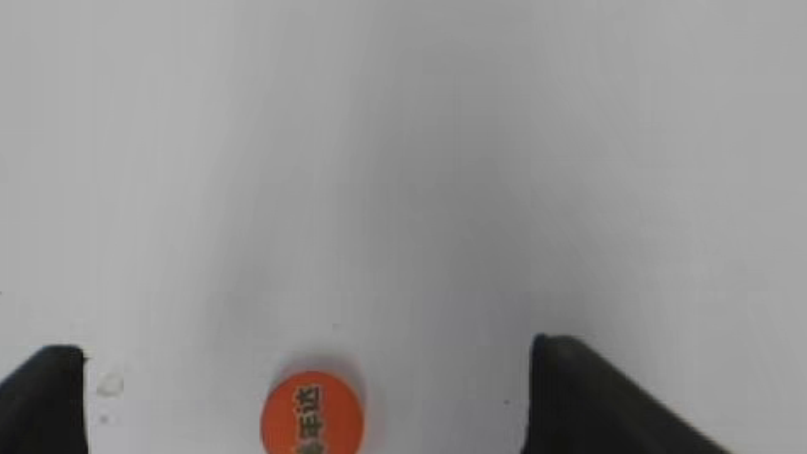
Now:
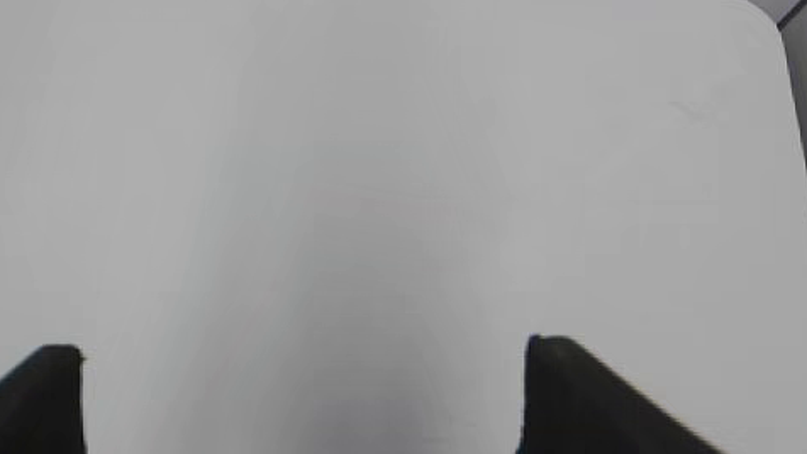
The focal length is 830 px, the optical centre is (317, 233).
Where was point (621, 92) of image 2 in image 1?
out of view
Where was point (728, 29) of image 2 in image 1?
out of view
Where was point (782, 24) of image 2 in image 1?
out of view
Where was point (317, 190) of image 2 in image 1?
out of view
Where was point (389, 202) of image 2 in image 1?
out of view
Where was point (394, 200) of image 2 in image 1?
out of view
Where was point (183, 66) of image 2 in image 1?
out of view
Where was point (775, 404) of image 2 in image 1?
out of view
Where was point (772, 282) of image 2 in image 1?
out of view
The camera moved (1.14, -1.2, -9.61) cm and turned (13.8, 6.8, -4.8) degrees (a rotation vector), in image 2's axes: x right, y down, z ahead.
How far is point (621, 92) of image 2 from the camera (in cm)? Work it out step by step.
Match in image 1: out of view, so can't triangulate
Estimated depth ≈ 41.9 cm
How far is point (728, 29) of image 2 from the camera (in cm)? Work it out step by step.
Match in image 1: out of view, so can't triangulate
Estimated depth ≈ 44.5 cm
